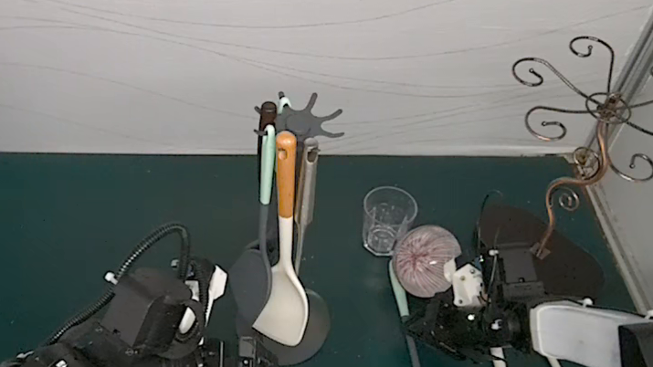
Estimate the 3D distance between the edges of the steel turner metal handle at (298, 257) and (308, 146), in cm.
17.5
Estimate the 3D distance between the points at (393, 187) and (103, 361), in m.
0.64
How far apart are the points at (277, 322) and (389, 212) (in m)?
0.32
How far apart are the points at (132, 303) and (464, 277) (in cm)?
54.4
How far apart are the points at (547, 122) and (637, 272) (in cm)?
47.9
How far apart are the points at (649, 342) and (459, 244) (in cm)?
51.2
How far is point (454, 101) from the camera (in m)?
1.21
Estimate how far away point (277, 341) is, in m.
0.91
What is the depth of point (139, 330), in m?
0.57
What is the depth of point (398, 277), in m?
1.05
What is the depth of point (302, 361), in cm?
97.3
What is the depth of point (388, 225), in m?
1.12
